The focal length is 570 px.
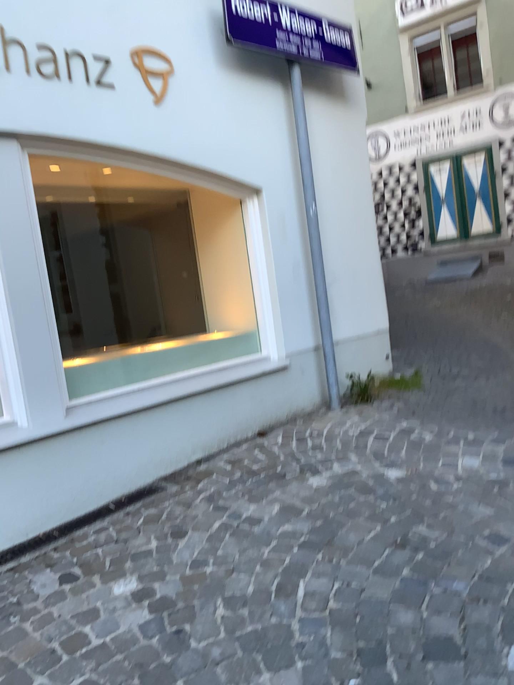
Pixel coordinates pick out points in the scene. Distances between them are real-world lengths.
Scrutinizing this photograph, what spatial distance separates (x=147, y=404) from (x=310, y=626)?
1.60m

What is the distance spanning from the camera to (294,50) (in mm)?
3783

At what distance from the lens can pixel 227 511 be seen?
2562mm

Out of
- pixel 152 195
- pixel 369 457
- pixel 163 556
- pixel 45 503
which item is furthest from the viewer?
pixel 152 195

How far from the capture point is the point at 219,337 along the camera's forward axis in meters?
3.83

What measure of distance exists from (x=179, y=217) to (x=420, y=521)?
117 inches

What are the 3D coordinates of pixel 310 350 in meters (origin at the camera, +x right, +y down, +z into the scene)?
(0.38, 0.11, 3.98)

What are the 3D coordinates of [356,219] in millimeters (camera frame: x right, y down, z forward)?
(774, -892, 4402)

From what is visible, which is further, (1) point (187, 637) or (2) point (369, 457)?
(2) point (369, 457)

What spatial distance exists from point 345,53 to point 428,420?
2.67m

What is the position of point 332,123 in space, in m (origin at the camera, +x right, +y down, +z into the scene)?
(0.57, -1.58, 4.25)

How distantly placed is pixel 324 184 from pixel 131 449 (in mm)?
2328

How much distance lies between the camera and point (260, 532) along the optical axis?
2344mm

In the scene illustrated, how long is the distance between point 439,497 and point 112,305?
6.33ft

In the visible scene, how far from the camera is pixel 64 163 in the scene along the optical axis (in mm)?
3006

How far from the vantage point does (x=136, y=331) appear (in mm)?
3277

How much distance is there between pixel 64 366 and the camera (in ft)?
9.44

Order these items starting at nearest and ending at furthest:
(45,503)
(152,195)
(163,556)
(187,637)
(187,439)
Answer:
(187,637) < (163,556) < (45,503) < (187,439) < (152,195)

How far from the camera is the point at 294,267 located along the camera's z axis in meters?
3.93

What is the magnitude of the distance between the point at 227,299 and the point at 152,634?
8.24ft

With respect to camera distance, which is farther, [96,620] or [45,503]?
[45,503]

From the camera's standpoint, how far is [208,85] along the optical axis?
345 centimetres

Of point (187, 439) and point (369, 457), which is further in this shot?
point (187, 439)
